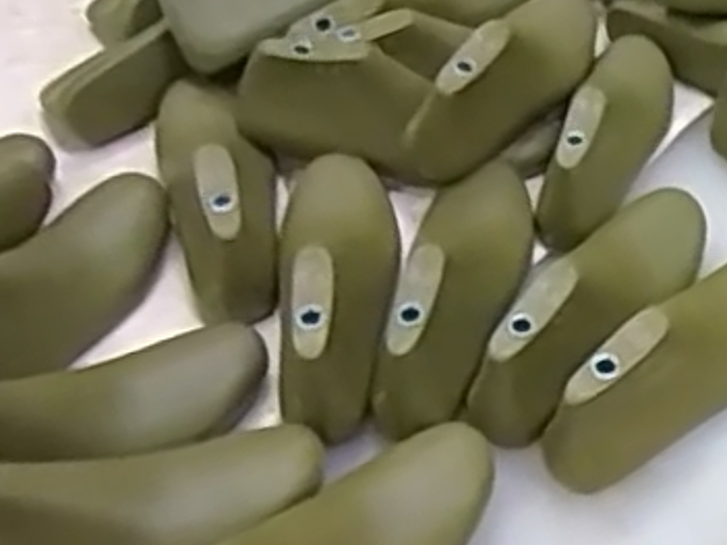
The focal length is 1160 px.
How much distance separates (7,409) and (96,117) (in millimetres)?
289

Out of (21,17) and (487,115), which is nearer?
(487,115)

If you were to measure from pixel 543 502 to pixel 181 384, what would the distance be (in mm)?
222

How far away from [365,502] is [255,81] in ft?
1.110

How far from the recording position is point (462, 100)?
2.555 feet

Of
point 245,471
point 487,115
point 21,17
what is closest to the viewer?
point 245,471

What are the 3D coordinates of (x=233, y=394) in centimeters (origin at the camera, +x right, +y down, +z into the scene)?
(-7.0, 7.0, 74.3)

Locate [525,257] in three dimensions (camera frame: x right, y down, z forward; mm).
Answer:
(112, -9, 814)

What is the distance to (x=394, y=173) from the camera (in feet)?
2.810

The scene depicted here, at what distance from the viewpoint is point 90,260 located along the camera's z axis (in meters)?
0.804

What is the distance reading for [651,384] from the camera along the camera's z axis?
0.670m

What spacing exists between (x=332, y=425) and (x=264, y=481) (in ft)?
0.151

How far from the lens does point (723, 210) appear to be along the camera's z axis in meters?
0.861

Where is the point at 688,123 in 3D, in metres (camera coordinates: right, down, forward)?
(0.257, -0.117, 0.901)

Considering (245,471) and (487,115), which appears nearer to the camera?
(245,471)

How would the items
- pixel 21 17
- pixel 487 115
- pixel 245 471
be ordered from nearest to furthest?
pixel 245 471, pixel 487 115, pixel 21 17

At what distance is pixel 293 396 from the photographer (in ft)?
2.272

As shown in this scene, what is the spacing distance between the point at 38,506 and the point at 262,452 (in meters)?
0.113

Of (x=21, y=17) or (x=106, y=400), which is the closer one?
(x=106, y=400)

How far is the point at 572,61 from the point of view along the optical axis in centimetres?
90.1

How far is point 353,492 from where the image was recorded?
65.6 cm

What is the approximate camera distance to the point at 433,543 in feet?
2.141

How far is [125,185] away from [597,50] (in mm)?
373
